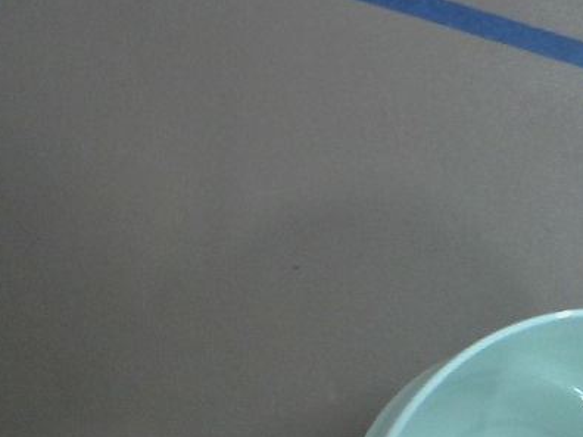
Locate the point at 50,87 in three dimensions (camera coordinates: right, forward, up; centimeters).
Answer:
(-7.6, 21.7, 4.1)

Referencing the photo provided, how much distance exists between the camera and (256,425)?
0.208 m

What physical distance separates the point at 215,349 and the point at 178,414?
0.022 metres

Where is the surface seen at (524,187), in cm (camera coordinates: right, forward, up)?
(8.1, 23.6, 1.1)

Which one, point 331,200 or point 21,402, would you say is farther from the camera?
point 331,200

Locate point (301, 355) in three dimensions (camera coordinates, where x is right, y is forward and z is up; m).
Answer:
(0.003, 0.214, -0.043)

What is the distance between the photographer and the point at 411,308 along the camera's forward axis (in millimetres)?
222

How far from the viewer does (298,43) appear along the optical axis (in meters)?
0.232

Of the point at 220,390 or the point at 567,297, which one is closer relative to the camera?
the point at 220,390

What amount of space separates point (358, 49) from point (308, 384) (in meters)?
0.114

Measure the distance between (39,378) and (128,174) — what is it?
0.067 m

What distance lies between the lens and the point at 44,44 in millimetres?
219

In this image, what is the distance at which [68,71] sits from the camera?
0.218 m

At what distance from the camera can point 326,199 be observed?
0.224 m

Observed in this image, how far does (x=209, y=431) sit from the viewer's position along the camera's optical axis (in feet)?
0.675

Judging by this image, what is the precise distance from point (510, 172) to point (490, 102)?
2.6cm

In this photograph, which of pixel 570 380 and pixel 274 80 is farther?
pixel 274 80

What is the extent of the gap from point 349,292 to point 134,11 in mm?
116

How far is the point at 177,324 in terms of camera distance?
0.689 ft

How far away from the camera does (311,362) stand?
0.701 ft

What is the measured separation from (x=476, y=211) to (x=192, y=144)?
3.84 inches
